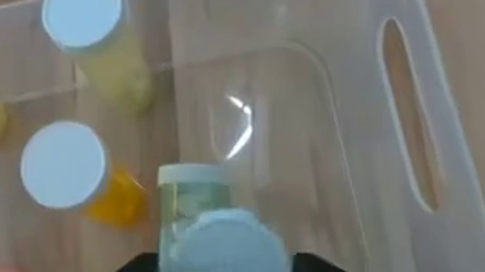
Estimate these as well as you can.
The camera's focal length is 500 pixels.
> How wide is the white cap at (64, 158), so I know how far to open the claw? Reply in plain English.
For the white cap at (64, 158), the width is 2.6 cm.
